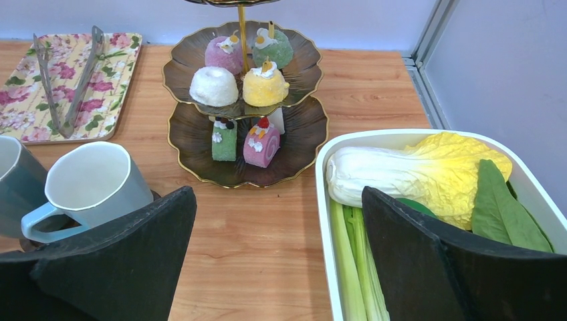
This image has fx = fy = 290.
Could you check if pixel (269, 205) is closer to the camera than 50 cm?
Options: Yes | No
Yes
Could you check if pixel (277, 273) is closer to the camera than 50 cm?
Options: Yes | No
Yes
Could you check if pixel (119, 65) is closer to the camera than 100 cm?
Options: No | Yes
Yes
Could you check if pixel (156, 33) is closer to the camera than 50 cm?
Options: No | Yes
No
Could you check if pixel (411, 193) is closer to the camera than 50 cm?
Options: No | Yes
Yes
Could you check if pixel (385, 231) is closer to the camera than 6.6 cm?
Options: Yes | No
No
